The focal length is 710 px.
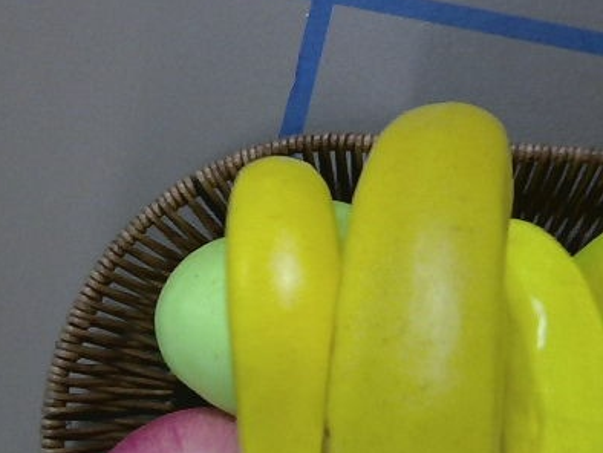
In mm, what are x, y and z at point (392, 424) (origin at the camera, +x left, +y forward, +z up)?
(-15, 116, -33)

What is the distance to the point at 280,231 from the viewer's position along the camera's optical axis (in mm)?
193

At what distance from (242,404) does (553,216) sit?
0.162 meters

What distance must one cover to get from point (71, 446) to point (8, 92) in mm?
166

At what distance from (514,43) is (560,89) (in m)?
0.029

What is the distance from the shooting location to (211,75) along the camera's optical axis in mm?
330

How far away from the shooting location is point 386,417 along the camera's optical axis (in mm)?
117

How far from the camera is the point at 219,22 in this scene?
0.333 m

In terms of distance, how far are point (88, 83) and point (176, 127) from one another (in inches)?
1.85

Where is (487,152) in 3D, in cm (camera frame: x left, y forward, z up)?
(-3.6, 13.7, 1.4)

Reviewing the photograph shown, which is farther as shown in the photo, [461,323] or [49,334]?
[49,334]

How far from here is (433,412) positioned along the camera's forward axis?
0.115 metres

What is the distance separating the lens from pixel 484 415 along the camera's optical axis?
0.117 metres

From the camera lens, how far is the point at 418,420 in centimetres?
11.5

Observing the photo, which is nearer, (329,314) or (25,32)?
(329,314)

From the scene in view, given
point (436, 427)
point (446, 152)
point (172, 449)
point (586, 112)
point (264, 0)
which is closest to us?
point (436, 427)

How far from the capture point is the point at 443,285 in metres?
0.121

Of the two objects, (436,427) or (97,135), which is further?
(97,135)

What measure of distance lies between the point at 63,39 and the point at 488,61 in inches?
7.70

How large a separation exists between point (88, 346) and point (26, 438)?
7.1cm

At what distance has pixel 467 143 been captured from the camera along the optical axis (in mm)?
138

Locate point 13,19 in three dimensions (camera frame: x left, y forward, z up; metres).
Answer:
(0.134, 0.344, 0.096)

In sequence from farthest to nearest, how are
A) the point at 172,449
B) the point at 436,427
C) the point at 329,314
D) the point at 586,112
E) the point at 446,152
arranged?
the point at 586,112, the point at 172,449, the point at 329,314, the point at 446,152, the point at 436,427
